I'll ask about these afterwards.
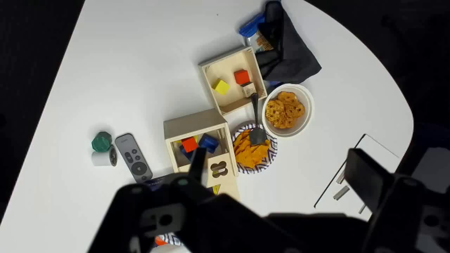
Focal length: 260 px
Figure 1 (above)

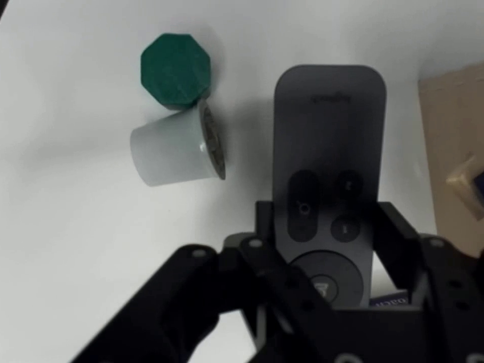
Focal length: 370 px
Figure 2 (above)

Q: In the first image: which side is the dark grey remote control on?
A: left
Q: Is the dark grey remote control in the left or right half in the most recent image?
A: right
